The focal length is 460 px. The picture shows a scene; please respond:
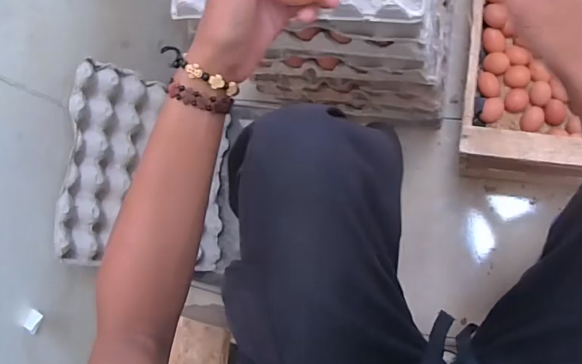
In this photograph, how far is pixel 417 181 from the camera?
2.631 ft

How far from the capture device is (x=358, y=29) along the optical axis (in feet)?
1.58

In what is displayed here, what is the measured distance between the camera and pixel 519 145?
1.866 feet

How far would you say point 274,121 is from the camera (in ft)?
1.27

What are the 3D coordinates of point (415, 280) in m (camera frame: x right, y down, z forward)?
(0.211, 0.176, 0.775)

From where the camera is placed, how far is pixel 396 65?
544 millimetres

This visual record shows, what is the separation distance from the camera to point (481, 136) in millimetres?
598

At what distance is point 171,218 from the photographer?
0.34 m

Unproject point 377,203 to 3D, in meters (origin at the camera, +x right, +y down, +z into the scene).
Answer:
(0.078, 0.020, 0.418)

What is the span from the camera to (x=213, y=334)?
692 millimetres

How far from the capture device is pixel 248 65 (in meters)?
0.34

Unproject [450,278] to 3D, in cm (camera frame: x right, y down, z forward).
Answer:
(26.9, 17.5, 75.9)
